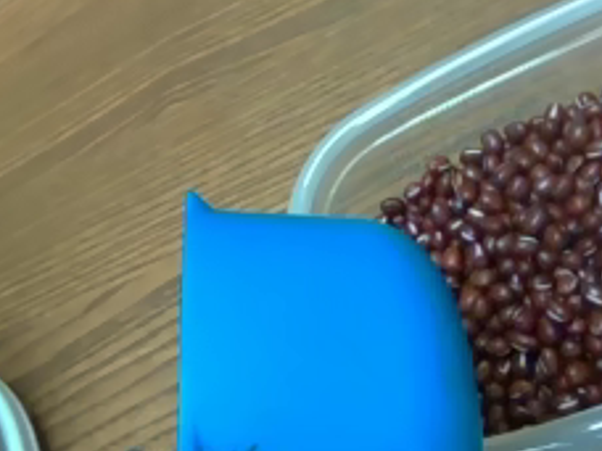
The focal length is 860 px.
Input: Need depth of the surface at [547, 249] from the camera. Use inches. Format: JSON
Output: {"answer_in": 9.6}
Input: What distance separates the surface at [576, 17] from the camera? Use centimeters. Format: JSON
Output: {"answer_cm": 24.4}
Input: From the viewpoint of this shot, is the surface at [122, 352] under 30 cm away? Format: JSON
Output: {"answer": false}
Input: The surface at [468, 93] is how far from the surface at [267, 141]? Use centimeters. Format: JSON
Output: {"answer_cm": 12.9}
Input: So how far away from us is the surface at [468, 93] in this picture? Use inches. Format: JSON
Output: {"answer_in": 10.2}
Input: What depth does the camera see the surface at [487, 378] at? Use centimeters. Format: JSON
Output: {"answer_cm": 24.5}
